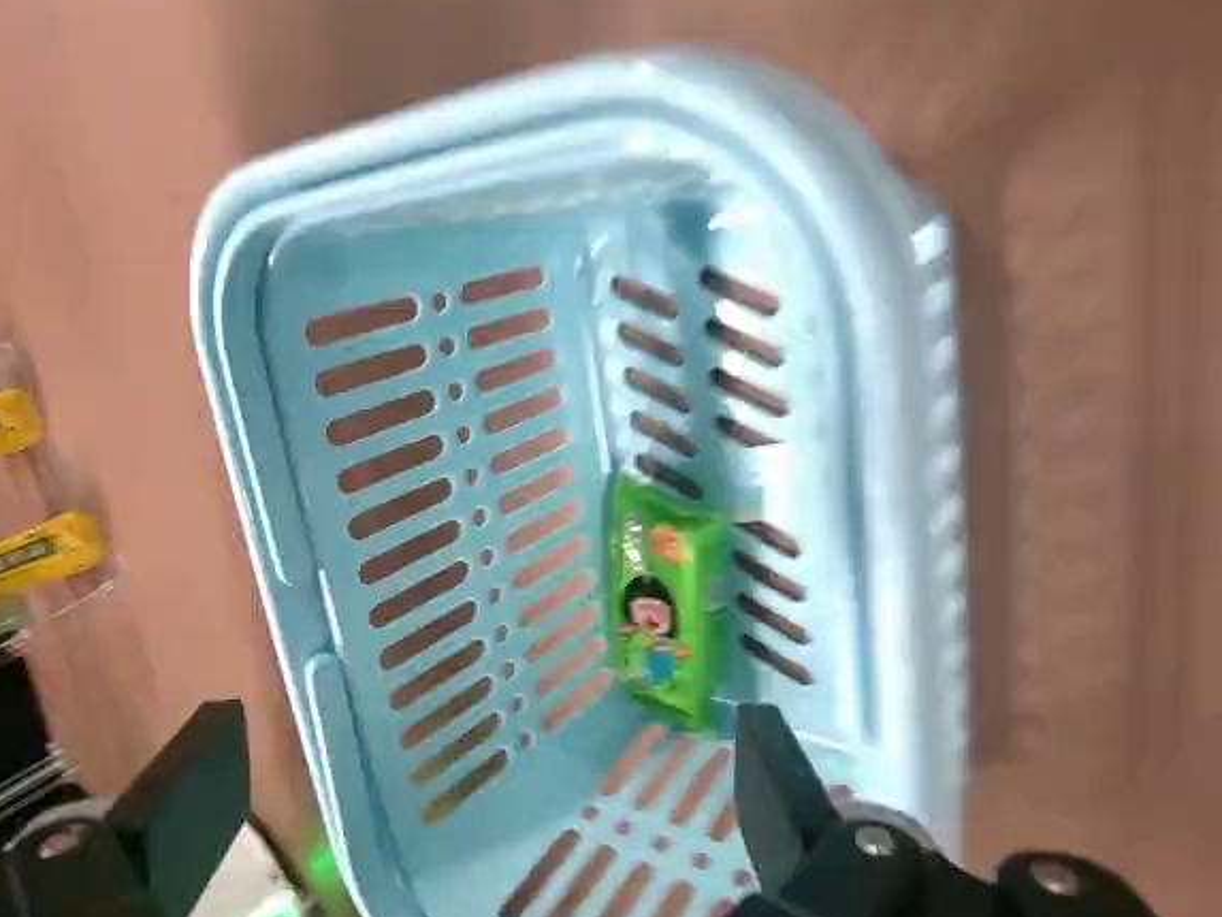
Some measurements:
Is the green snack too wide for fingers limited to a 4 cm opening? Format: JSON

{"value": true}

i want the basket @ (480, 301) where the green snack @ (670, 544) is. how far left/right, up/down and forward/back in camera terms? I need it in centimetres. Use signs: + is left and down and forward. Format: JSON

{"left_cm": -8.4, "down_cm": 10.6, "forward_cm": 1.9}

